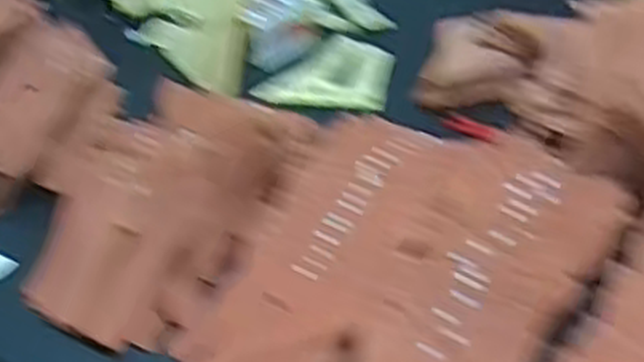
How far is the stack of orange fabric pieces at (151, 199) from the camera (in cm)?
101.6
